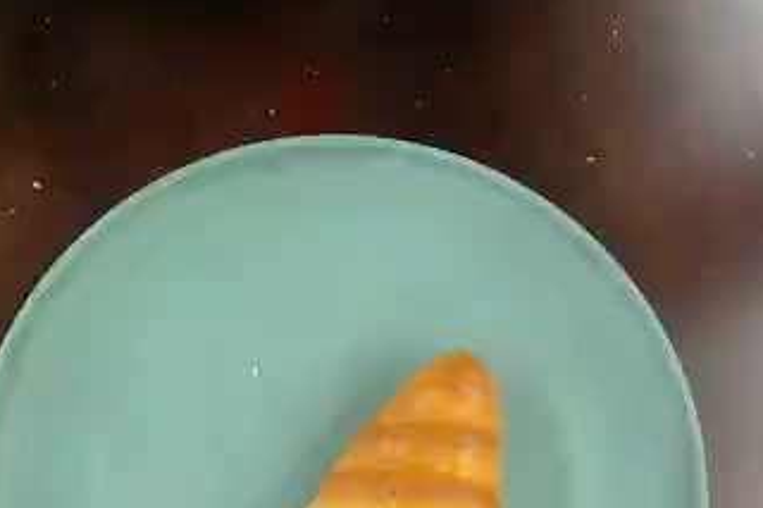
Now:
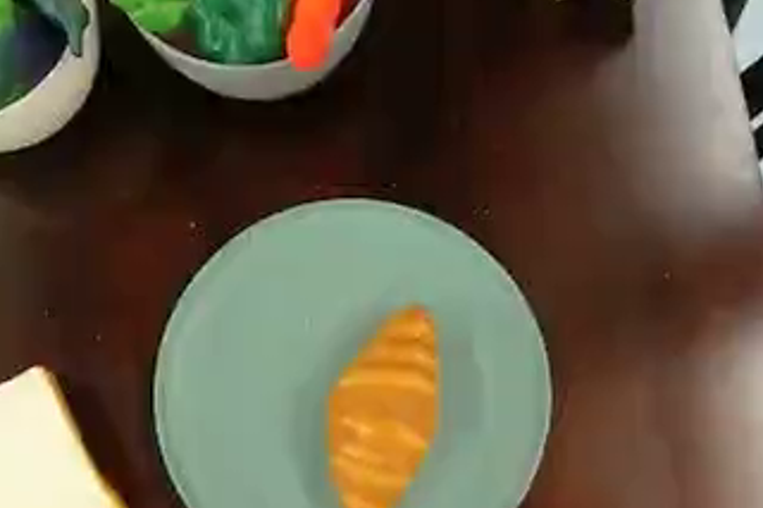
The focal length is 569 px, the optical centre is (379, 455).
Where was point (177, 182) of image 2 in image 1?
[10, 99]
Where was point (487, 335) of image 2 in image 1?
[593, 401]
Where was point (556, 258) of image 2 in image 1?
[723, 251]
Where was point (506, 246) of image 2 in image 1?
[631, 227]
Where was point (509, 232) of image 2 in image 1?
[637, 199]
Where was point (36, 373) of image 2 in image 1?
out of view
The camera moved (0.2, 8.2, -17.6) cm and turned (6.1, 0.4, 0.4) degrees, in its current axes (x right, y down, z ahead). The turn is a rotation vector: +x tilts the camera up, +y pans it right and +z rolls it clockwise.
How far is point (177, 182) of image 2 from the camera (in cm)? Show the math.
In image 1: (10, 99)
Lens distortion: small
Corrected for the turn = (10, 99) rotated by (-6.1, -0.4, -0.4) degrees = (24, 179)
Parallax in x = 24 - 177 = -153 px
Pixels from centre = 24 - 379 = -355 px
Depth = (focal length × move right - pixels from centre × move ahead) / parallax = (569 × 0.2 - (-355) × (-17.6)) / (-153) = (113.8 - 6248) / (-153) = -6134.2 / (-153) = 40.1 cm
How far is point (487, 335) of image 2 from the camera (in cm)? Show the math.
In image 1: (593, 401)
Lens distortion: small
Corrected for the turn = (593, 401) rotated by (-6.1, -0.4, -0.4) degrees = (587, 460)
Parallax in y = 460 - 335 = 125 px
Pixels from centre = 460 - 455 = 5 px
Depth = (focal length × move down - pixels from centre × move ahead) / parallax = (569 × 8.2 - 5 × (-17.6)) / 125 = (4665.8 - (-88)) / 125 = 4753.8 / 125 = 38.0 cm
